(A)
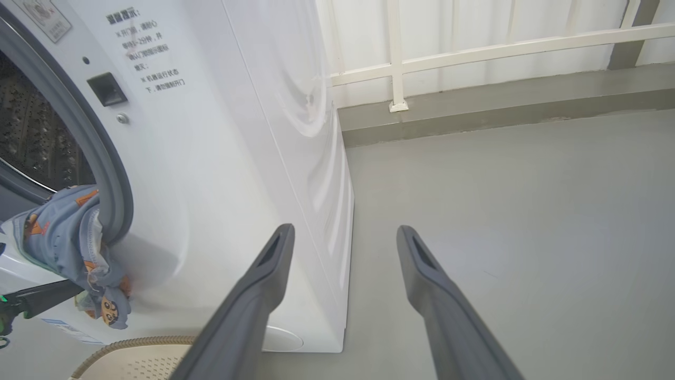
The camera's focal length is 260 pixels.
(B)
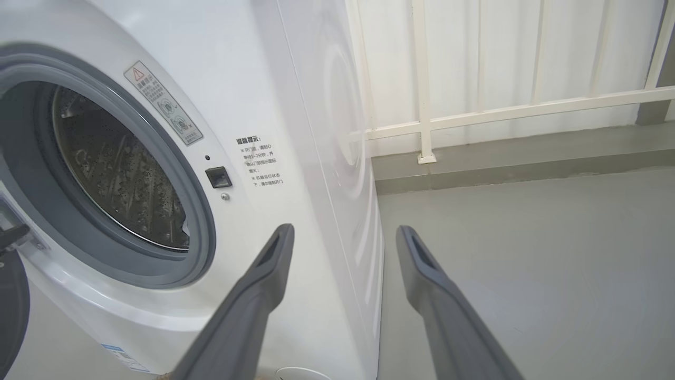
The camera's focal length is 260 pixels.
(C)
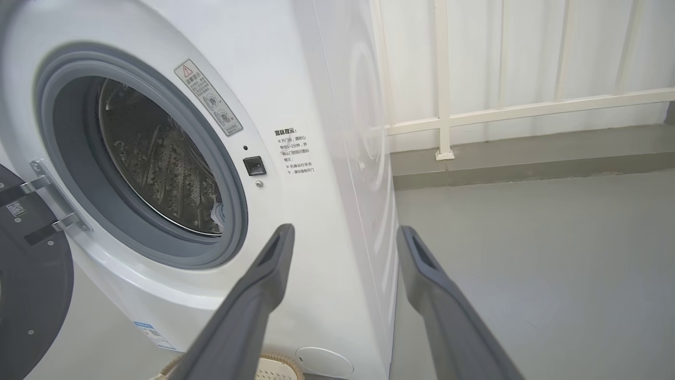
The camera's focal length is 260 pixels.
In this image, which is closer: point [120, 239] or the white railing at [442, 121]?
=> point [120, 239]
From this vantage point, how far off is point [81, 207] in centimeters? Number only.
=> 42.3
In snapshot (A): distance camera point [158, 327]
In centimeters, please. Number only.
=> 40.6
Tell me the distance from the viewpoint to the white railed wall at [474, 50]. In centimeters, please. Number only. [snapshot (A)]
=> 82.6
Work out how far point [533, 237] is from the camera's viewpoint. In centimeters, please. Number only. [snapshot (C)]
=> 70.3
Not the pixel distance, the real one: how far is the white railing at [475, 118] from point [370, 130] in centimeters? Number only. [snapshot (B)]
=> 37.5
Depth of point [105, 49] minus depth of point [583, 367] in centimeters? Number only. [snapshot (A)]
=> -20.0
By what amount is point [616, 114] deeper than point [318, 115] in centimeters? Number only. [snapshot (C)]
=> 69.2
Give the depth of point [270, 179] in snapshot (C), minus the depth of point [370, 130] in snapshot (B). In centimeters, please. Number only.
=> -68.4
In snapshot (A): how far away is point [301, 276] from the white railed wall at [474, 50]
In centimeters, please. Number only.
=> 91.6
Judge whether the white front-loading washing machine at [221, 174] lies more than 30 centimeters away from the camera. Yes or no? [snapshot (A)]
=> No
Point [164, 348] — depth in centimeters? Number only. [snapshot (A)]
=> 37.7
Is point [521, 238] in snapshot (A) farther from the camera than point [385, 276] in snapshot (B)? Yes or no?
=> No
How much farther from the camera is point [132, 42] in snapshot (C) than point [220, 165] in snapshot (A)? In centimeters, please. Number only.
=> 5.2
